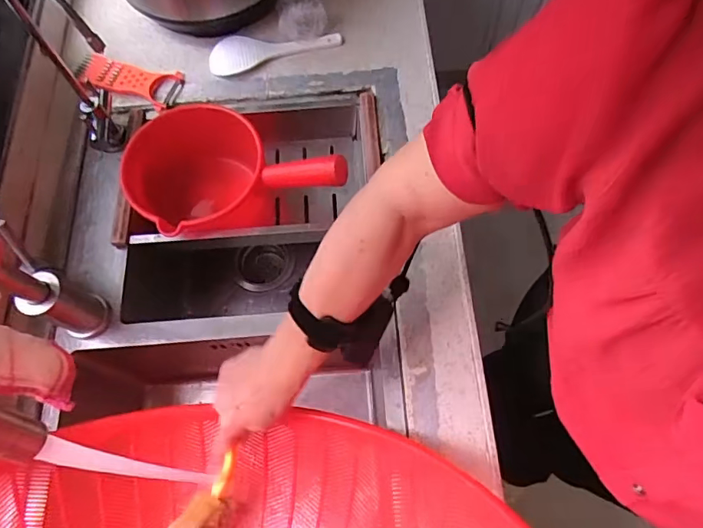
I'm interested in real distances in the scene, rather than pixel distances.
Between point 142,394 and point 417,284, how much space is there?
459 mm

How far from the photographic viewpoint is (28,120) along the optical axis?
704 mm

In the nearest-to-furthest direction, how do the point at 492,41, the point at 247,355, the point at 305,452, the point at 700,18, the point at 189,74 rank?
1. the point at 700,18
2. the point at 247,355
3. the point at 305,452
4. the point at 189,74
5. the point at 492,41

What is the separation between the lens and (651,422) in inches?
11.48

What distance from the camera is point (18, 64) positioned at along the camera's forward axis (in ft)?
2.17

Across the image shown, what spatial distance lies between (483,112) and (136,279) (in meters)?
0.63

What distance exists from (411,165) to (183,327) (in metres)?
0.36

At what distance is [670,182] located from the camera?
0.703 ft

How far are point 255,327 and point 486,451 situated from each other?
0.28 metres

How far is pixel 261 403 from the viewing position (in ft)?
1.49

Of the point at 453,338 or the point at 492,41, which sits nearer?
the point at 453,338

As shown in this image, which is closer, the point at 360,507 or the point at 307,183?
the point at 360,507

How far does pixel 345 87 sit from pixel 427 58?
0.12 metres

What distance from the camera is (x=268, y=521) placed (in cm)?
54.8

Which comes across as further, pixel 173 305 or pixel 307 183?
pixel 173 305

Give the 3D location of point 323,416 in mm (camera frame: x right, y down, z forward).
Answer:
(-31, 169, 535)

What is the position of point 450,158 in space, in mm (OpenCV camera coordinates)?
(61, -65, 295)

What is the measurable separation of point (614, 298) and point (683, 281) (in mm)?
39

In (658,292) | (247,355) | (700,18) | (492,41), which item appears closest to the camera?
(700,18)

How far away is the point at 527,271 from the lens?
3.722ft

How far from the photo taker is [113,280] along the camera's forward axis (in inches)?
24.61

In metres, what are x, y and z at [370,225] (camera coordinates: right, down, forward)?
(0.014, -0.030, 0.371)

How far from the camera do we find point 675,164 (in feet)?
0.69
